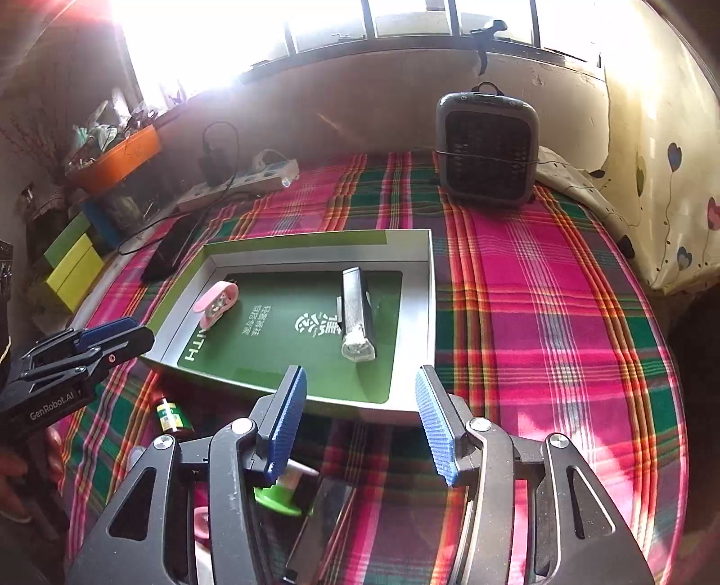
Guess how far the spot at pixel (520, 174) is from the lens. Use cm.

23.8 cm

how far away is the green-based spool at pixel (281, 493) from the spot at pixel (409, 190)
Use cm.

34.8 cm

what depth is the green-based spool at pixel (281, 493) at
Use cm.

11.7 cm

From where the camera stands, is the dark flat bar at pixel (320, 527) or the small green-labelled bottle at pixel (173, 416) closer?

The dark flat bar

